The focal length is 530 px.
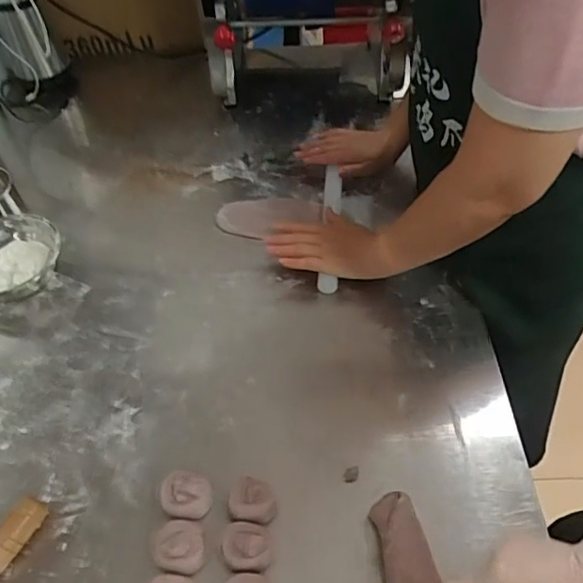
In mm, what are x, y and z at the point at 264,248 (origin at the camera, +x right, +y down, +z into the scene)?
(-38, -60, 764)

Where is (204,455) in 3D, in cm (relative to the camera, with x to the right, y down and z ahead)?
(-9.7, 18.3, 58.3)

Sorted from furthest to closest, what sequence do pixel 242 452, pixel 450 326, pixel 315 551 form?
1. pixel 450 326
2. pixel 242 452
3. pixel 315 551

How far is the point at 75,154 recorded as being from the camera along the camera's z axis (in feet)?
3.64

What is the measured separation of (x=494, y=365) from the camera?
0.65m

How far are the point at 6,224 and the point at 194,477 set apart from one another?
44.7 cm

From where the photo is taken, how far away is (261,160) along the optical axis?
88.6 cm

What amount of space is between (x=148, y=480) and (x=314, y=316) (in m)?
0.29

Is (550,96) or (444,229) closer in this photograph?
(550,96)

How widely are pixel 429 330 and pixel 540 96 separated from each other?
1.075ft

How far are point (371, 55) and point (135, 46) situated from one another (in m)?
0.45

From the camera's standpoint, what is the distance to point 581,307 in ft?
2.42

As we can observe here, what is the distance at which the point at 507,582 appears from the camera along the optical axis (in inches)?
14.84

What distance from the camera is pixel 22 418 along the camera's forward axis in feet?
2.02

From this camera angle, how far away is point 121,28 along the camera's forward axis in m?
1.09

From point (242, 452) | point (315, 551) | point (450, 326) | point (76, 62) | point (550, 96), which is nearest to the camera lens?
point (550, 96)

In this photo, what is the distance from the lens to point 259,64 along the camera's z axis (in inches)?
43.67

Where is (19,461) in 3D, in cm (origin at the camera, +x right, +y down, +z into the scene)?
(-30.5, 19.0, 58.3)

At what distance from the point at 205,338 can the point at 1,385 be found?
252 mm

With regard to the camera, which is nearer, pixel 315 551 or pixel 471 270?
pixel 315 551

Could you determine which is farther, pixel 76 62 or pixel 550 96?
pixel 76 62

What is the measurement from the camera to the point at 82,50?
3.477 ft

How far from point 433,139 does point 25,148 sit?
2.617ft
